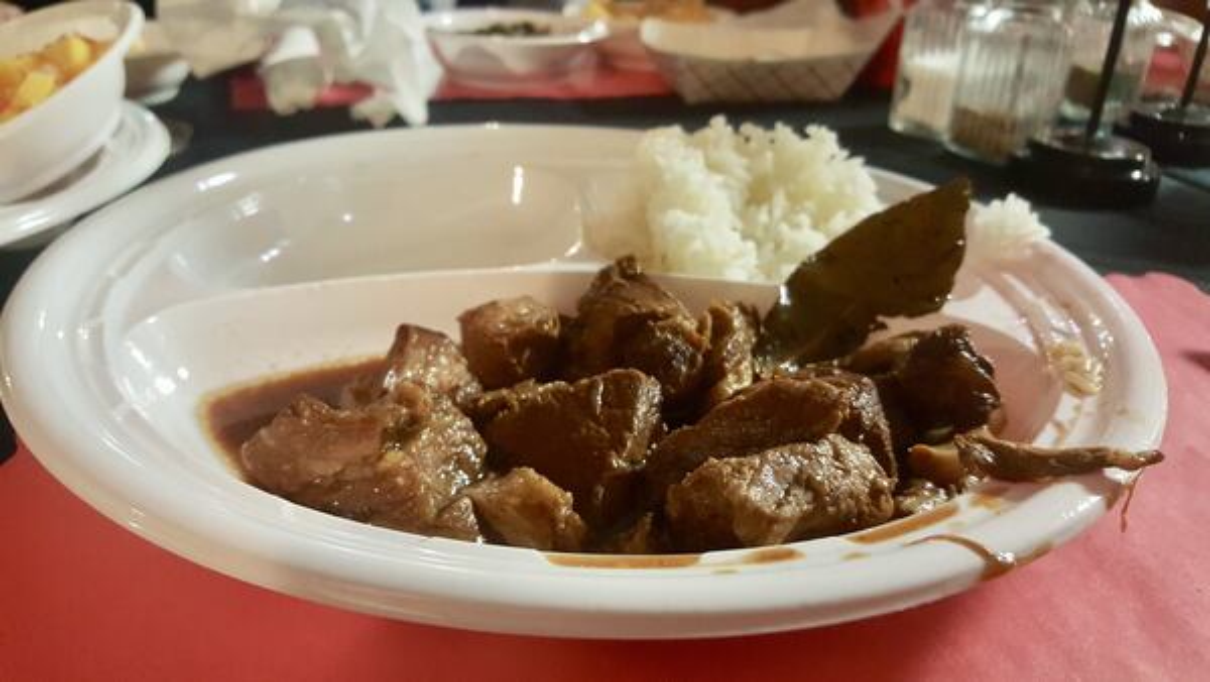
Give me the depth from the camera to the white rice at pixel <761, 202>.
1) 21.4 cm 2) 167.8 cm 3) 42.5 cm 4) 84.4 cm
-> 3
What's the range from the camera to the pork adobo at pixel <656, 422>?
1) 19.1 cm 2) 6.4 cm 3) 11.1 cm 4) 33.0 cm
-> 4
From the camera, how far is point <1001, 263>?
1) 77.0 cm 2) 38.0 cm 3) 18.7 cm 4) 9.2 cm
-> 2
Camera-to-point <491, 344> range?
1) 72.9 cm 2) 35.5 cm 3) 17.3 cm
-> 2
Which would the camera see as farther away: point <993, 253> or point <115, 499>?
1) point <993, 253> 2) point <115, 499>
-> 1
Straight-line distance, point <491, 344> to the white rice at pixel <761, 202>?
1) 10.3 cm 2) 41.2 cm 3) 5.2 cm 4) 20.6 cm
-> 1
